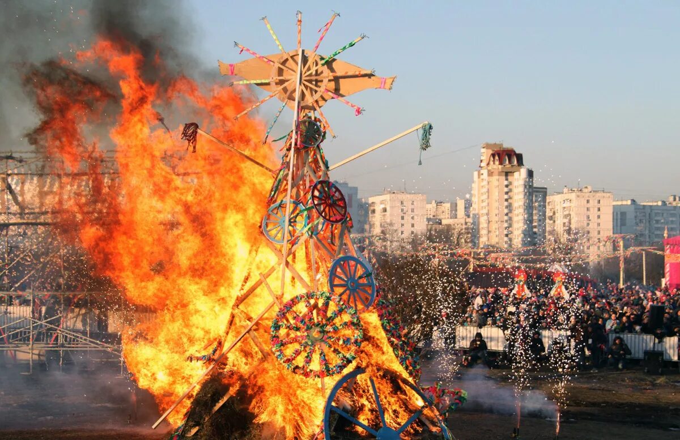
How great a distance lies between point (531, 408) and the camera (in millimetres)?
21703

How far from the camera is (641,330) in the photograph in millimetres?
30484

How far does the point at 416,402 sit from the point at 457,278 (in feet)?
58.8

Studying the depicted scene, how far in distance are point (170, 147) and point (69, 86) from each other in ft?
12.4

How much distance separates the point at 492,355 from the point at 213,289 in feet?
56.1

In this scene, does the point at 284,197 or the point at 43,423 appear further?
the point at 43,423

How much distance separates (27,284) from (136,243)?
21.6 metres

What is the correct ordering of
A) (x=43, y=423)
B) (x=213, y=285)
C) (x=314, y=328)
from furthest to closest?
(x=43, y=423) > (x=213, y=285) > (x=314, y=328)

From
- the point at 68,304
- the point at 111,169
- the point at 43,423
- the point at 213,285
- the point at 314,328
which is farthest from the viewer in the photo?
the point at 68,304

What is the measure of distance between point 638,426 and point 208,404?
11.5 m

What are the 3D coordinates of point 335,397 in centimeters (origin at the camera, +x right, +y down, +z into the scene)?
(-8, 299, 1324)

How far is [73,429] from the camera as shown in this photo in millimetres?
18375

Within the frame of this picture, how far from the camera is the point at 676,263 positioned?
2375 inches

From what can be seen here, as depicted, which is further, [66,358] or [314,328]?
[66,358]

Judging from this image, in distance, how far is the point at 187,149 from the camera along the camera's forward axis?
1523 centimetres

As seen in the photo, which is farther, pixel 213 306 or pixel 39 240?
pixel 39 240

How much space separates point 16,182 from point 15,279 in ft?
19.9

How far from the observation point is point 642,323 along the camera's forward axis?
3103 cm

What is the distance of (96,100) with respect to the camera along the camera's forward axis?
19000 millimetres

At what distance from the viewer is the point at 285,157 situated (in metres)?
15.1

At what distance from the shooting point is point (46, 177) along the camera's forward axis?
29.6 m

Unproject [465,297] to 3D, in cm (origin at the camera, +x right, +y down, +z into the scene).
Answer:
(517, 320, 3241)

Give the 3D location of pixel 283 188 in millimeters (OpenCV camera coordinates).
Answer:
(-1086, -605, 15000)
